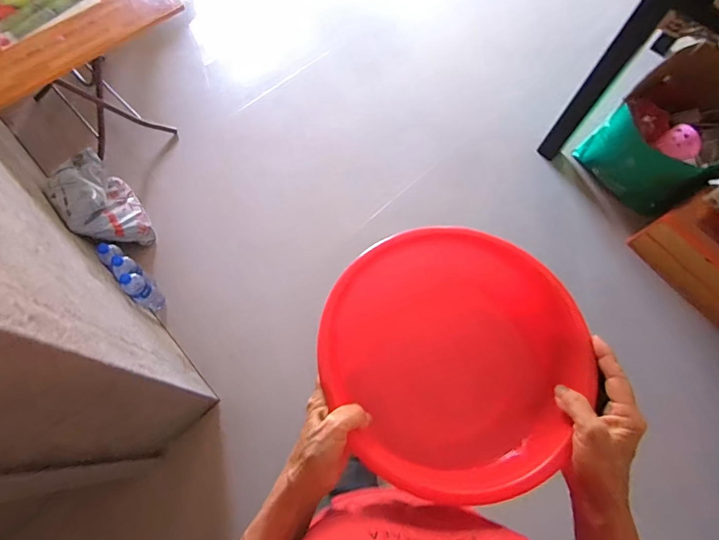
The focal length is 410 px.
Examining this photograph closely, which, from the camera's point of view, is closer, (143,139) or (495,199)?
(143,139)

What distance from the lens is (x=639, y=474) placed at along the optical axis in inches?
63.21

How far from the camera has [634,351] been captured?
5.289 ft

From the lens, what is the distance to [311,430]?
15.14 inches

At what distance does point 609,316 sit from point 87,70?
2201 millimetres

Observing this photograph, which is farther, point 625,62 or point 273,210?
point 273,210

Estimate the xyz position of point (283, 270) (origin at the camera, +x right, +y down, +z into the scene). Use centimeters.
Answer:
(-32.4, 0.2, 168.6)

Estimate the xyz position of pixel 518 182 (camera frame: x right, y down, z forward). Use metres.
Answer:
(0.646, -0.360, 1.699)

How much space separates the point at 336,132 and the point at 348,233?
17.30 inches

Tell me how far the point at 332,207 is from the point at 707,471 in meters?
1.672

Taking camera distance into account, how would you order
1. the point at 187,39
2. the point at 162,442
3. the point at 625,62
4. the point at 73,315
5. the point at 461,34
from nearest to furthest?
the point at 73,315
the point at 162,442
the point at 625,62
the point at 461,34
the point at 187,39

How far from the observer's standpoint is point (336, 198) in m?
1.751

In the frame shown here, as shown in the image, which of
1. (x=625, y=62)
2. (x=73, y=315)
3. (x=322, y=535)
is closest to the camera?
(x=322, y=535)

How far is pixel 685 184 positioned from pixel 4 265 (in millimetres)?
1800

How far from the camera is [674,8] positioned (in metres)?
1.098

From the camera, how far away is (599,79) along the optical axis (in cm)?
134.3

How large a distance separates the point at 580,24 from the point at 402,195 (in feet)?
2.853

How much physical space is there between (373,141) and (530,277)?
1422 mm

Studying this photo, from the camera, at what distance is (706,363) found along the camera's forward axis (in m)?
1.459

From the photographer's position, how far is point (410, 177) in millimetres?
1773

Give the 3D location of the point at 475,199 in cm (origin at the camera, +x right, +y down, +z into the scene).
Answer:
(49.0, -29.9, 175.9)

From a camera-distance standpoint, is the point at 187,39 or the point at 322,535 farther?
the point at 187,39

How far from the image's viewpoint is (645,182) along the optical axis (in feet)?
4.874
